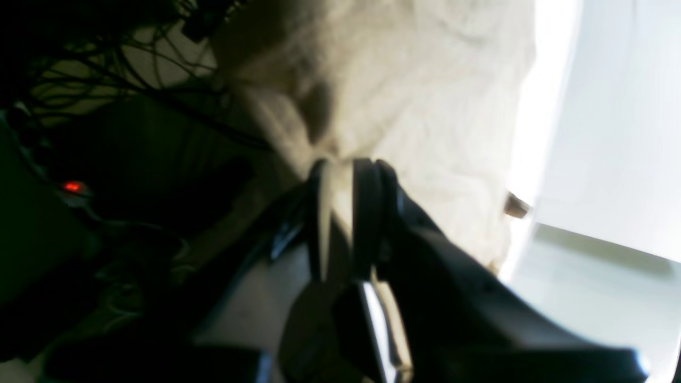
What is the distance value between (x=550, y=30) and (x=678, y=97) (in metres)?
0.379

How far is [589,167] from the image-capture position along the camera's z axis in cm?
74.6

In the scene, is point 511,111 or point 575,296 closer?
point 511,111

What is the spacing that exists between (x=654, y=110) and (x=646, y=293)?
1.693 ft

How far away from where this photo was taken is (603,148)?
0.708 meters

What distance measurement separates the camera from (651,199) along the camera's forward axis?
0.693 meters

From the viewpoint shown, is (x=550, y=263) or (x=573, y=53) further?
(x=550, y=263)

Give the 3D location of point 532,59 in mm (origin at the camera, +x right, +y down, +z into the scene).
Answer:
(273, -198, 421)

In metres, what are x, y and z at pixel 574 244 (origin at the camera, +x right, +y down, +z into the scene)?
(0.760, 0.166, 0.955)

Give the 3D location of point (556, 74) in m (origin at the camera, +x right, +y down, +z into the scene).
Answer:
(0.439, -0.251, 0.597)

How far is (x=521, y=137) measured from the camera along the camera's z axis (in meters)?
0.492

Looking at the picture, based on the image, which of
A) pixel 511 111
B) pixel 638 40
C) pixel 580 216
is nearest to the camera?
pixel 511 111

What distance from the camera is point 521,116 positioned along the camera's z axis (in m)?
0.454

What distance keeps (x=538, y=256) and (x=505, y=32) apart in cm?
88.6

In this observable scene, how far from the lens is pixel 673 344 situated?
688 mm

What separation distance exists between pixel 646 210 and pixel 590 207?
4.32 inches

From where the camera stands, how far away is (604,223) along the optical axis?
2.572ft

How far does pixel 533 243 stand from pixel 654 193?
1.218 ft

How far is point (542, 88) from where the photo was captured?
52.6 cm

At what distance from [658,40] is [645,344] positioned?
0.713 metres

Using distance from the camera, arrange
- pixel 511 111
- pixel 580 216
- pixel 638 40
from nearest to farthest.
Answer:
pixel 511 111 < pixel 638 40 < pixel 580 216

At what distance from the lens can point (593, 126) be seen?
700 mm

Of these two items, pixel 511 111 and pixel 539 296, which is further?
pixel 539 296
